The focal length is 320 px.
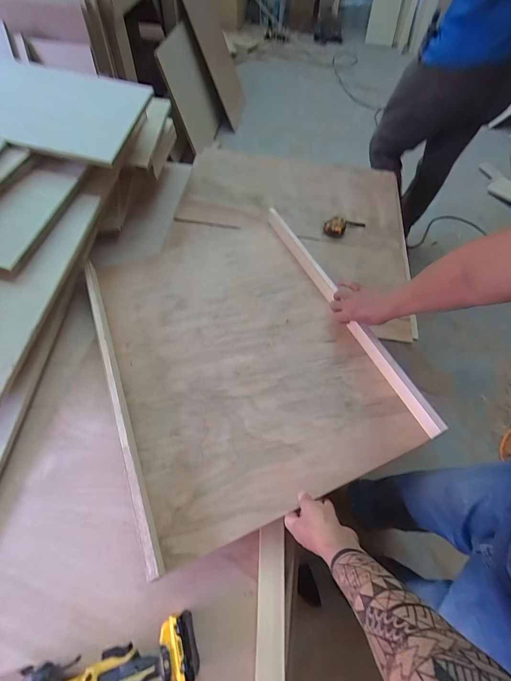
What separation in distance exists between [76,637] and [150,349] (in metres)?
0.538

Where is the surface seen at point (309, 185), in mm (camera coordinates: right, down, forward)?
(202, -576, 1204)

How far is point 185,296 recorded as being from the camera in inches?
34.25

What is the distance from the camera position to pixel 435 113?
4.180 feet

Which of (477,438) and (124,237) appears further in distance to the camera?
(477,438)

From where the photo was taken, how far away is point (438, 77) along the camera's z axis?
1.190 meters

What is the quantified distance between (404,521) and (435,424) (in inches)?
15.58

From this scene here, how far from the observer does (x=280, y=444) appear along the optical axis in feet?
2.136

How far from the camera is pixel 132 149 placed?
3.548 feet

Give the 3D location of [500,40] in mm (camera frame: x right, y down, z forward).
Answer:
(737, -902, 973)

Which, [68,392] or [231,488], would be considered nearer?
[231,488]

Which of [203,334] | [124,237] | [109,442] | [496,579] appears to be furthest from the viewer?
[124,237]

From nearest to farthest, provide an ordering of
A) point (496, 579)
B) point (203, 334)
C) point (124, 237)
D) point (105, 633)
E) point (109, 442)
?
point (496, 579)
point (105, 633)
point (109, 442)
point (203, 334)
point (124, 237)

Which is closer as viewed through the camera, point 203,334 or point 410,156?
point 203,334

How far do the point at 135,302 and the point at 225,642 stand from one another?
72.6 cm

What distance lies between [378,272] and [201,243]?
0.557m

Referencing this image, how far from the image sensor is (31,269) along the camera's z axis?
78.6 cm

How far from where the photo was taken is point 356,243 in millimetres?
1036

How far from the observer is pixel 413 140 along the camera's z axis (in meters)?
1.362

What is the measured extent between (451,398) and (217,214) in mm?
1229

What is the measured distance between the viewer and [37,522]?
2.075 ft

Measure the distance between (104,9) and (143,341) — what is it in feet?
3.786

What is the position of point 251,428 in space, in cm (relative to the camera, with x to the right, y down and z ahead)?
(-0.8, 18.2, 67.1)
